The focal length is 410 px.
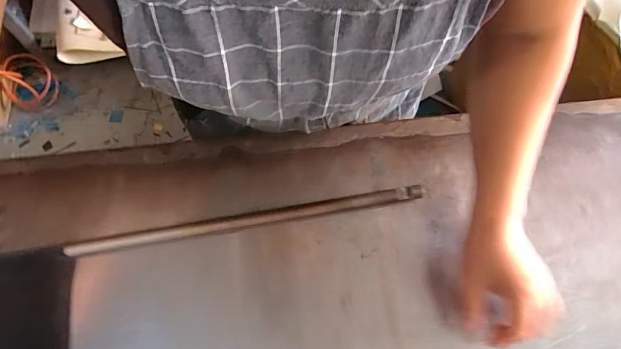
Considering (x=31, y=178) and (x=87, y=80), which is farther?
(x=87, y=80)

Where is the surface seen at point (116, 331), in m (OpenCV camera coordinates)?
(-0.199, 0.160, 0.424)

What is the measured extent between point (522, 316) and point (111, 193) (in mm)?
450

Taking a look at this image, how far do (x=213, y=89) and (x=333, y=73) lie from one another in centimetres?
8.8

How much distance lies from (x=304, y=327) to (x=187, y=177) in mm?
214

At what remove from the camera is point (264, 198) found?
47.7 cm

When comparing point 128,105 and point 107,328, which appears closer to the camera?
point 107,328

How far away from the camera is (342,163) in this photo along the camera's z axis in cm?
49.5

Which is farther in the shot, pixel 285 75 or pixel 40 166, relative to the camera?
pixel 40 166

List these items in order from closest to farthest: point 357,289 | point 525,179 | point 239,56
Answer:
point 239,56 → point 525,179 → point 357,289

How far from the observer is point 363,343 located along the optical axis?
43.5cm

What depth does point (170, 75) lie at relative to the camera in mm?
288

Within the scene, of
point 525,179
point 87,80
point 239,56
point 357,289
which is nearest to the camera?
point 239,56

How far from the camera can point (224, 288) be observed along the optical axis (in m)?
0.447

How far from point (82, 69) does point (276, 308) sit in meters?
1.270

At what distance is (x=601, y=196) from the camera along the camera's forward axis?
492 mm

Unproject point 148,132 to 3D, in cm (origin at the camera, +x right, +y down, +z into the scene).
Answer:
(-53.1, -13.9, 132.7)

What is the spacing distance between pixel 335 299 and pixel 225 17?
317 millimetres

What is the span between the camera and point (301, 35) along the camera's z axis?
0.261m

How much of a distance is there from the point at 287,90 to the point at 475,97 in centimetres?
22.1

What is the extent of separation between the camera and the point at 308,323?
1.450ft

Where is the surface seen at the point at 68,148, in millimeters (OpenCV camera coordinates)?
(-772, -85, 1295)

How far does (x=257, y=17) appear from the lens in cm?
24.5
